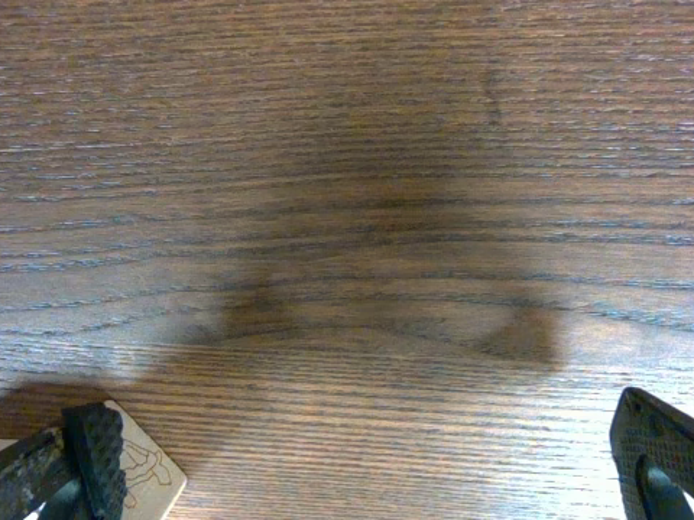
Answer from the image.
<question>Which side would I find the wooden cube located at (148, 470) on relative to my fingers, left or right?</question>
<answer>Left.</answer>
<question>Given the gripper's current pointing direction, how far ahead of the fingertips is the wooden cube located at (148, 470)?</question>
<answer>1 cm.</answer>
